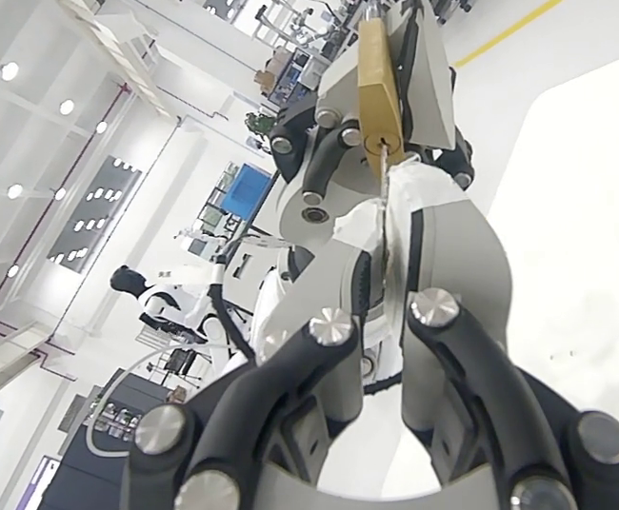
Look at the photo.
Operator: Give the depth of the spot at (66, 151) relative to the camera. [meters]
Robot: 6.294 m
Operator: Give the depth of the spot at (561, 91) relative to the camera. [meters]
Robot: 0.556 m
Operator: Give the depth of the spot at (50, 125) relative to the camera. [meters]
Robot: 5.697 m
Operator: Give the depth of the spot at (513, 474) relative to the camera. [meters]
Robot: 0.065 m
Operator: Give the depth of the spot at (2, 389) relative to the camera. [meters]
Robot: 5.990 m
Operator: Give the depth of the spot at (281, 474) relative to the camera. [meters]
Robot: 0.071 m
